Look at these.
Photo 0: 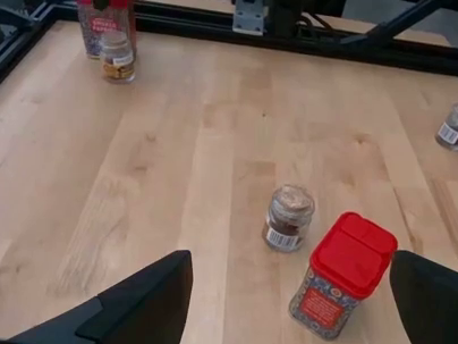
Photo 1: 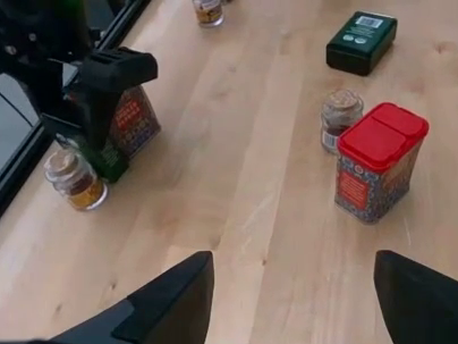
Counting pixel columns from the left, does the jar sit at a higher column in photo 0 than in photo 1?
yes
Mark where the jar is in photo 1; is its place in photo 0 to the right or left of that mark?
right
